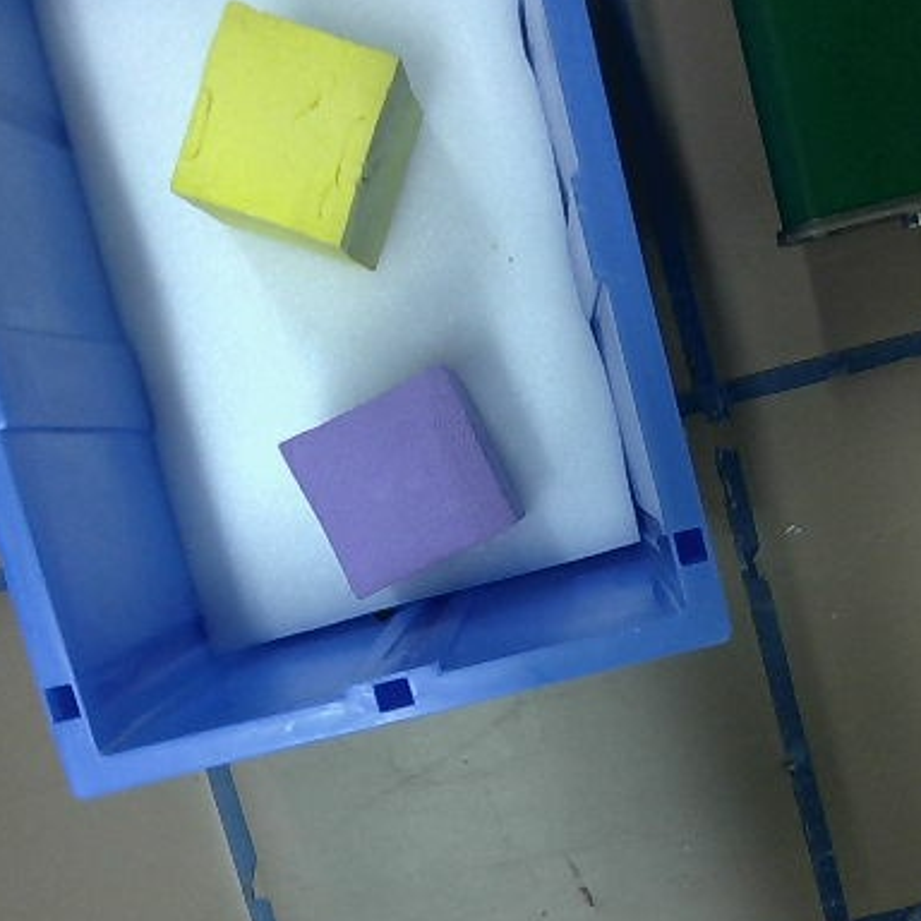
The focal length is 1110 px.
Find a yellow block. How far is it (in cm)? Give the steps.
Location: (291, 135)
Endpoints: (195, 100), (405, 167)
Size in the image = √((405 − 195)² + (167 − 100)²) = 220 px
Actual size ≈ 7.4 cm
Distance = focal length × actual size / size in the image = 1110 × 7.4 / 220 = 37.3 cm
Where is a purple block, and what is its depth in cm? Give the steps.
Location: (401, 483)
Endpoints: (323, 524), (487, 439)
Size in the image = √((487 − 323)² + (524 − 439)²) = 185 px
Actual size ≈ 6.1 cm
Distance = focal length × actual size / size in the image = 1110 × 6.1 / 185 = 36.6 cm
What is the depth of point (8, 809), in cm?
47.3
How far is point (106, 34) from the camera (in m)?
0.402
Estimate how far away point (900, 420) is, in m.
0.451
